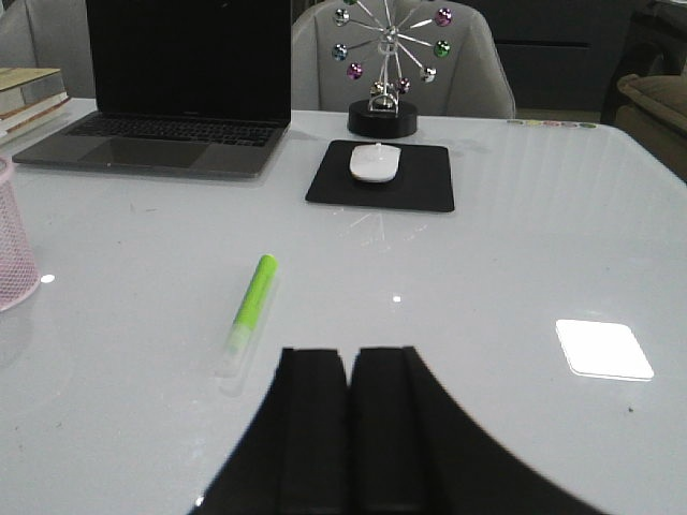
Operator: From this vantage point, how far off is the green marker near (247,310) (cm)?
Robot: Around 38.8 centimeters.
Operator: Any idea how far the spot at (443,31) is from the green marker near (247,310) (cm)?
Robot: Around 78.7 centimeters.
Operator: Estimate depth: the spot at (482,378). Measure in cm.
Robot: Around 35.3 centimeters.
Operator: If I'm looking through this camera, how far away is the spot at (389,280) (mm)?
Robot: Around 451 millimeters.
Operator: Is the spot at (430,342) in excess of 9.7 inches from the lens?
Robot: Yes.
